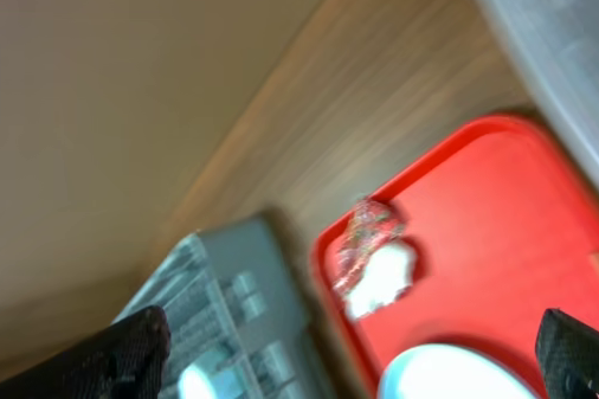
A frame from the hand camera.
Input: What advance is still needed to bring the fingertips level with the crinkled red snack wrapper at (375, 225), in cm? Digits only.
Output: 27.2
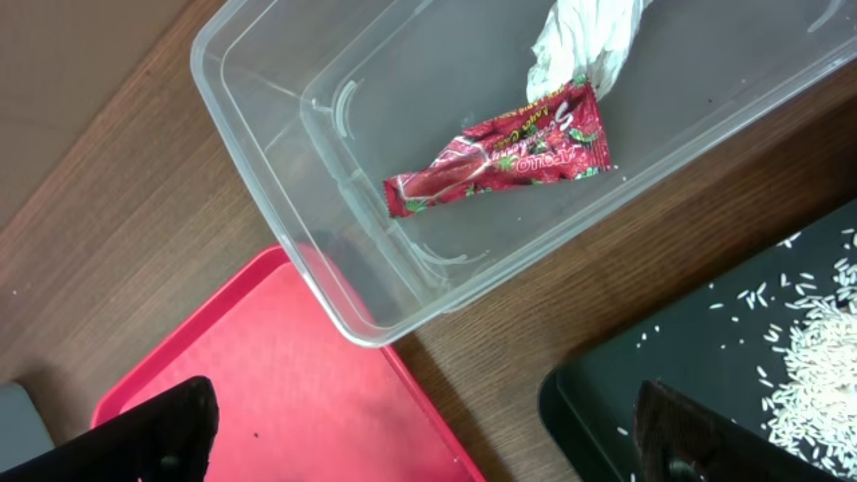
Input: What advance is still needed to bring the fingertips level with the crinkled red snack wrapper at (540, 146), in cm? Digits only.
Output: 18.2
